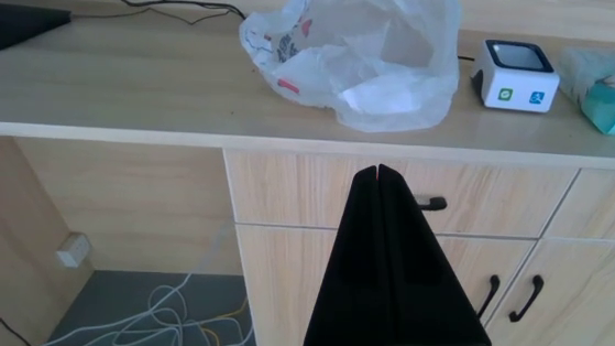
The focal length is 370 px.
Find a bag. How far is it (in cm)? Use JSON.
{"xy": [353, 52], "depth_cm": 36.5}
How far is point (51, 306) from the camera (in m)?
1.13
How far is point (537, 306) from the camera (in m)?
0.66
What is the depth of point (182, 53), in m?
0.59
